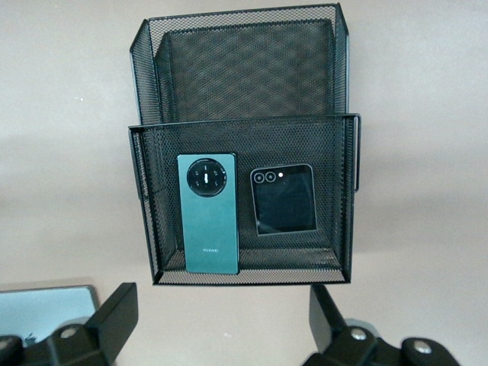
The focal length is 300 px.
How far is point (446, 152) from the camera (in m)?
0.453
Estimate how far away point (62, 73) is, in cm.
46.8
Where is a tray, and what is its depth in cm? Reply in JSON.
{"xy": [347, 191], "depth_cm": 34.5}
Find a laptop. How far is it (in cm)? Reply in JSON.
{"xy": [45, 302], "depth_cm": 56.6}
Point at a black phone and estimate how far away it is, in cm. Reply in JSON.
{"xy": [284, 199], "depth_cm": 34.7}
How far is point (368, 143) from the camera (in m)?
0.459
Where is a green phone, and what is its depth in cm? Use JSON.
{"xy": [208, 214], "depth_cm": 36.0}
